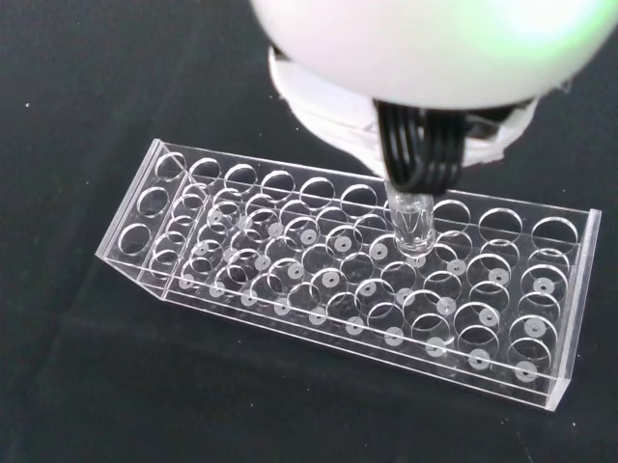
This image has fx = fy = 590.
* **the spot at pixel (93, 41) range from camera:** 497 mm
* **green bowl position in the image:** not in frame
* **the spot at pixel (507, 261) observed depth:** 315 mm
* **rack pixel:** (357, 280)
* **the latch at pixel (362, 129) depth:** latch not found
